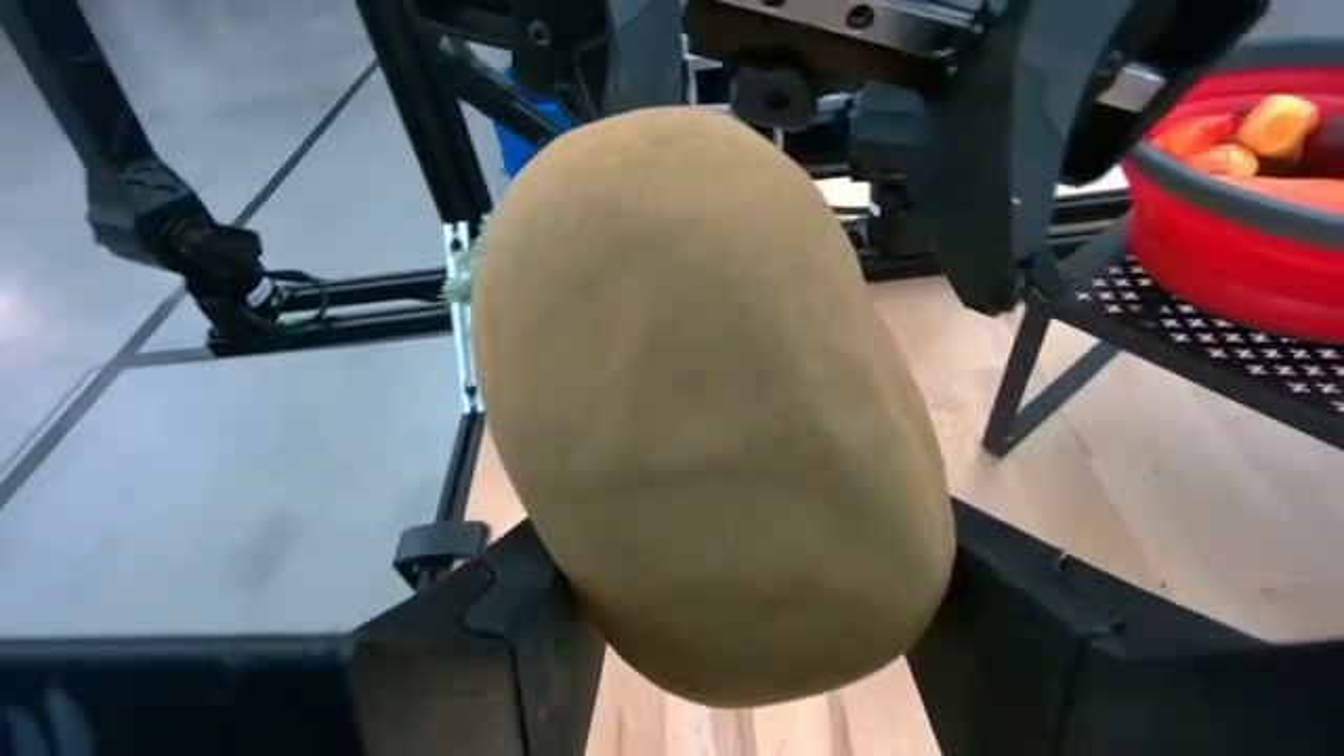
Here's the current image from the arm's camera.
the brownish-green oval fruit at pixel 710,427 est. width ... 4.3cm.
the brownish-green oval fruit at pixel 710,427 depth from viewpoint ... 6.9cm.
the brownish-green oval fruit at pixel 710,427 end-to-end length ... 6.6cm.
